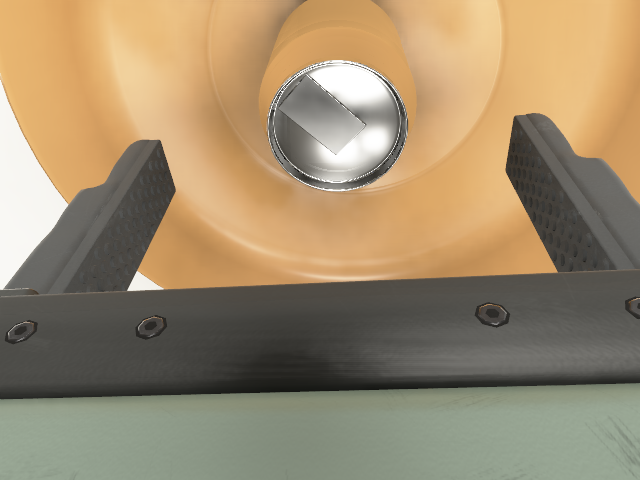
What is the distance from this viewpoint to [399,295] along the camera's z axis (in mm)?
75

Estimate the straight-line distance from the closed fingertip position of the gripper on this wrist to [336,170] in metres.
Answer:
0.005

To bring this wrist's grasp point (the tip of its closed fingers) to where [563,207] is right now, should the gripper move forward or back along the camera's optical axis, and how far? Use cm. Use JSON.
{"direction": "back", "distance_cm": 4.4}

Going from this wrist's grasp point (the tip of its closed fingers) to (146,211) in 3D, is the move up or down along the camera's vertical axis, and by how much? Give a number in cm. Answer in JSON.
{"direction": "down", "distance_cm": 1.9}

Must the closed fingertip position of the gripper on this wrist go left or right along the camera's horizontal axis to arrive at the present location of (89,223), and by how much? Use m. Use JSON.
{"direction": "left", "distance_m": 0.062}

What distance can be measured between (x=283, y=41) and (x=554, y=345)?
0.424 ft

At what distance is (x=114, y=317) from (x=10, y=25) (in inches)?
5.86

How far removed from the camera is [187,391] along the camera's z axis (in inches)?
2.63

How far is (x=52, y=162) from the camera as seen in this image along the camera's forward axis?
202 mm

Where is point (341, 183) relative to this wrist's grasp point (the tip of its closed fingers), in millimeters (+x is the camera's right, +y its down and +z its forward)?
(2, 9, 3)

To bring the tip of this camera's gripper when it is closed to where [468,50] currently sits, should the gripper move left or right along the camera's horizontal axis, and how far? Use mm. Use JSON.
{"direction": "right", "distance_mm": 58}

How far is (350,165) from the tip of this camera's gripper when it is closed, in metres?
0.006

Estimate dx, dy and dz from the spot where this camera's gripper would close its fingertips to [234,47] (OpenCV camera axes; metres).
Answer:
(-0.041, -0.055, 0.051)

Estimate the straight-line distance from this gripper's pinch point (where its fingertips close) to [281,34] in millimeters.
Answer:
51

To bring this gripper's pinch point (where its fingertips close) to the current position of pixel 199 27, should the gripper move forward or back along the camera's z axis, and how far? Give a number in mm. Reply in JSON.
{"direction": "forward", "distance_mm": 44}

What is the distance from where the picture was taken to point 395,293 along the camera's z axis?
7.6 cm

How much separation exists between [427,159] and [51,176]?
0.17 meters

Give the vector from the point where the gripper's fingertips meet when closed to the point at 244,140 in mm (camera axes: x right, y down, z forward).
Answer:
(-41, -20, 77)

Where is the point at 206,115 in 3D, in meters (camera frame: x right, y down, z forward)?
(-0.052, -0.058, 0.229)

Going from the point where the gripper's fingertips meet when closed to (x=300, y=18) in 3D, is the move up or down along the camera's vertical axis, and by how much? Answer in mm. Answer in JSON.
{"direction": "up", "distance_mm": 48}
